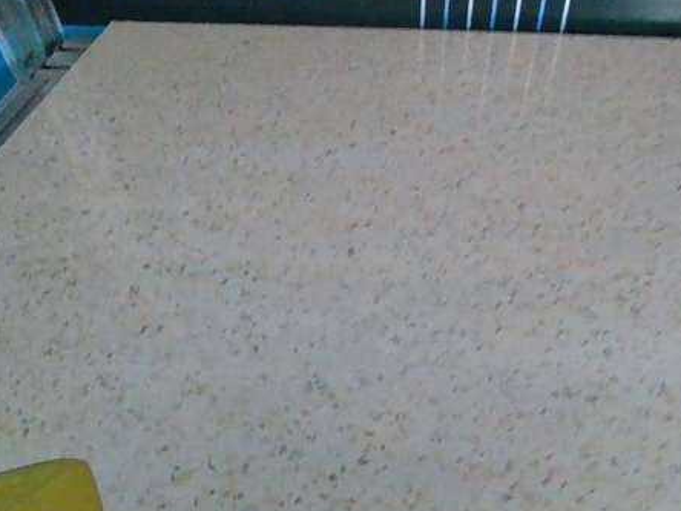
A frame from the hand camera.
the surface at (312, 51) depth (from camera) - 446 mm
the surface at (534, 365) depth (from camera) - 242 mm
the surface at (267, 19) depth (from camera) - 497 mm
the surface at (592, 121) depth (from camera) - 365 mm
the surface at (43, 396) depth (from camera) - 247 mm
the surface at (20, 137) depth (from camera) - 383 mm
